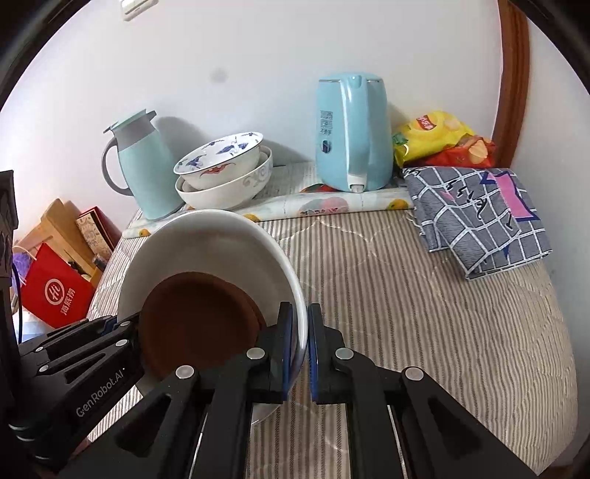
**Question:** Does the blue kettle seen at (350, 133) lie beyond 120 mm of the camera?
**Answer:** yes

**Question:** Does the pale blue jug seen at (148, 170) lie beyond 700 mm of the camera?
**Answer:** no

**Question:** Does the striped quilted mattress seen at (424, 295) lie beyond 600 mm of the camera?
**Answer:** no

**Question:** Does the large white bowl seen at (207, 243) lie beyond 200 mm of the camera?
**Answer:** no

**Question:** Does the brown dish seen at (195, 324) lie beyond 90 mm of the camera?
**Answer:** yes

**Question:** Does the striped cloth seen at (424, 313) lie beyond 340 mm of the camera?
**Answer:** no

